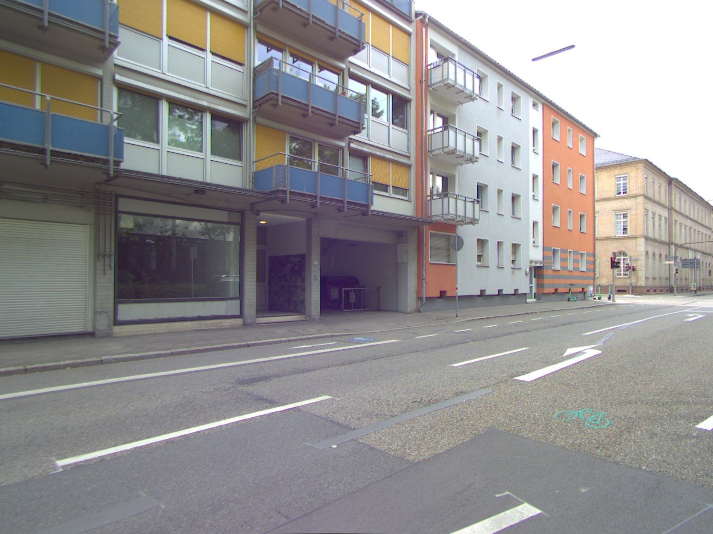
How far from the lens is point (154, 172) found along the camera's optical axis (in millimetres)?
10170

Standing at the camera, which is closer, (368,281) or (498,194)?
(368,281)

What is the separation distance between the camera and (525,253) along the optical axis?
87.1 ft

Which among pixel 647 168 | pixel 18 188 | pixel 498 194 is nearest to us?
pixel 18 188

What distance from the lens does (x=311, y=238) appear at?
14.9 m

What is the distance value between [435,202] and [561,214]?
52.6 feet

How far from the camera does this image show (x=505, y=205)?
2476 centimetres

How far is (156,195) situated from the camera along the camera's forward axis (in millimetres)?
11183

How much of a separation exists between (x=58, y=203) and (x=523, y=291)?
24126mm

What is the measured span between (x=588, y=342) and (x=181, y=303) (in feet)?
33.2

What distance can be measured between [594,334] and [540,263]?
1763cm

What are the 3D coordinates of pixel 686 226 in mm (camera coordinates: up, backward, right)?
(5651, -65788, 47435)

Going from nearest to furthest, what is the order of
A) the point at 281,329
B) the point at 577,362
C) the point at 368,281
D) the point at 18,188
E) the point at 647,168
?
the point at 577,362, the point at 18,188, the point at 281,329, the point at 368,281, the point at 647,168

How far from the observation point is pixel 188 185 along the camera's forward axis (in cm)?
1095

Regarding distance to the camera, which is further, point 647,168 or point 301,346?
point 647,168

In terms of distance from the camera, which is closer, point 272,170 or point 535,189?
point 272,170

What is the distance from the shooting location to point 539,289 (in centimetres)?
2850

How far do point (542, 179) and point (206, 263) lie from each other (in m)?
22.7

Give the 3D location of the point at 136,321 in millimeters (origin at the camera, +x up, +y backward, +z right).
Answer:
(-1327, -10772, -5551)

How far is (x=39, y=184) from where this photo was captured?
30.3ft

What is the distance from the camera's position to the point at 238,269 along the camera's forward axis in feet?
42.3

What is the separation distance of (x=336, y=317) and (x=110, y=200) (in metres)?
7.68

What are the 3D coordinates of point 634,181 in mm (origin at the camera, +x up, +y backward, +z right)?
(8621, -47780, 29129)
